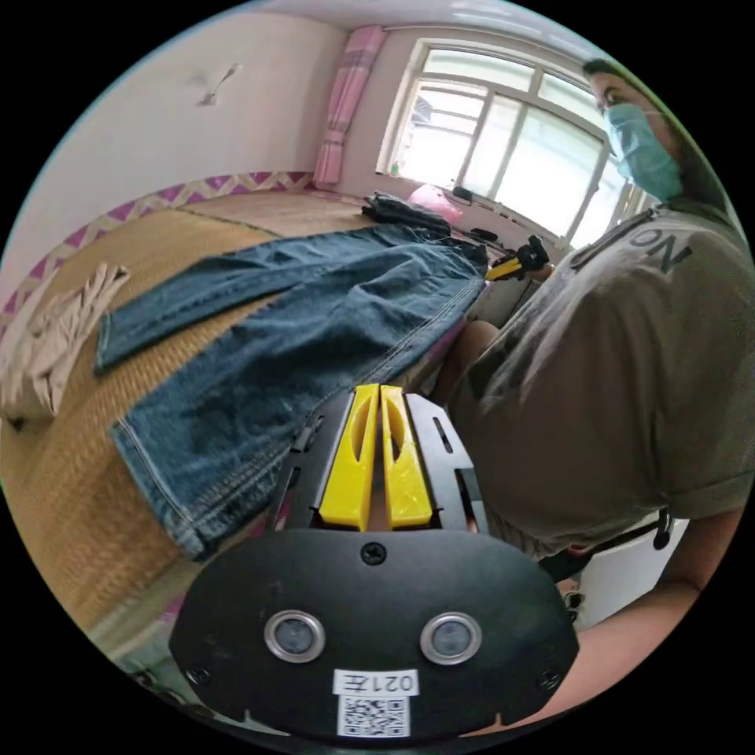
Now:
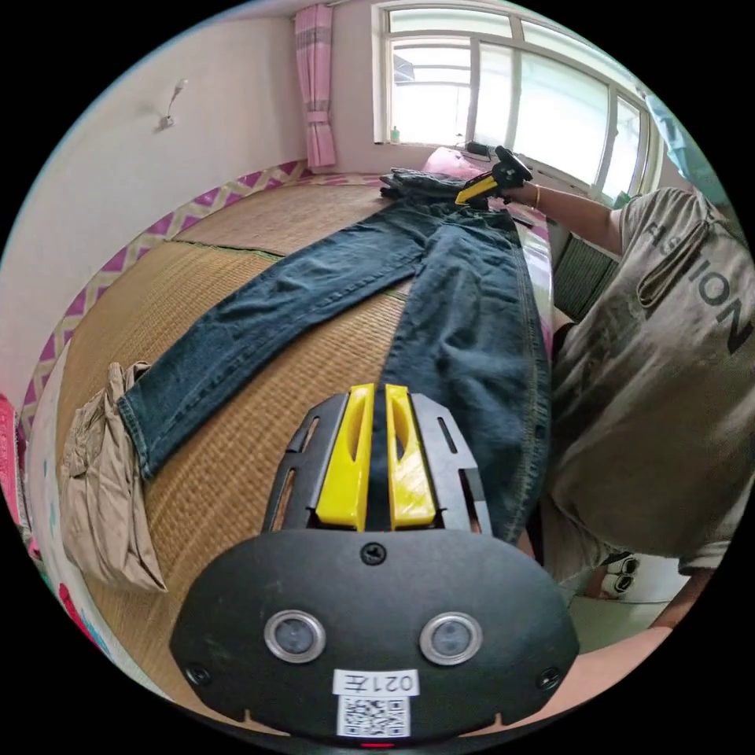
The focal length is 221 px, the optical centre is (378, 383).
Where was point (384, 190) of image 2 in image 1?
[364, 208]
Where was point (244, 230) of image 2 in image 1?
[244, 211]
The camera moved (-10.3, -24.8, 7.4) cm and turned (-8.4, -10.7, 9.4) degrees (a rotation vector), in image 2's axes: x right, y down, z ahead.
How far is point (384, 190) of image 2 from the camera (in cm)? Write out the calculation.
Match in image 1: (364, 208)
Lens distortion: too large to triangulate
Depth ~ 99.8 cm
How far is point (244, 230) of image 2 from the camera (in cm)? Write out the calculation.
Match in image 1: (244, 211)
Lens distortion: too large to triangulate
Depth ~ 88.3 cm
